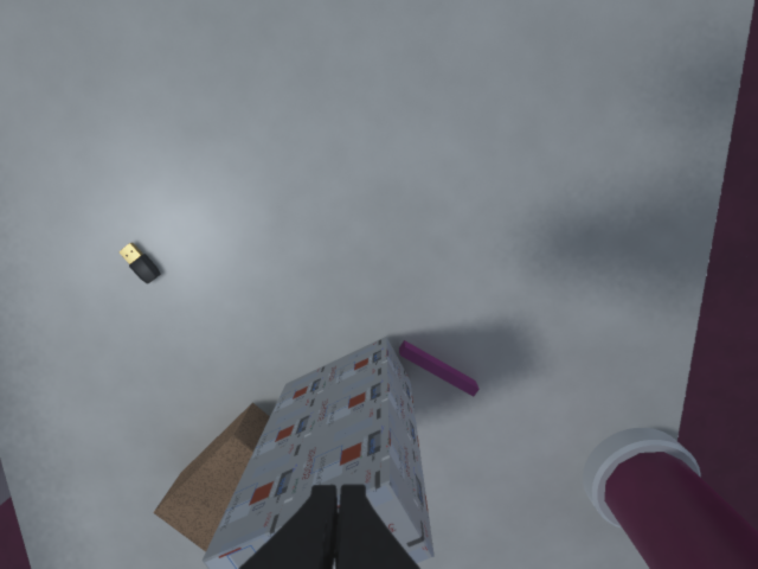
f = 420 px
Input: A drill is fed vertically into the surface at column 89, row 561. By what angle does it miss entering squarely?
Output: 0°.
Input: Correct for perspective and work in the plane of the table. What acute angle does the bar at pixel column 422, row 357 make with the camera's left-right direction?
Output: 31°.
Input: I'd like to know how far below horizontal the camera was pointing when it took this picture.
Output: 76°.
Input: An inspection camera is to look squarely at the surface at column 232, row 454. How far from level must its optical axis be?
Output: 90°.
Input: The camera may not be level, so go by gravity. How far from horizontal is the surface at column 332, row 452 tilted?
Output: 90°.
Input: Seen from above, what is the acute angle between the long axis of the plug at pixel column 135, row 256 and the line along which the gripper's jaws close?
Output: 55°.
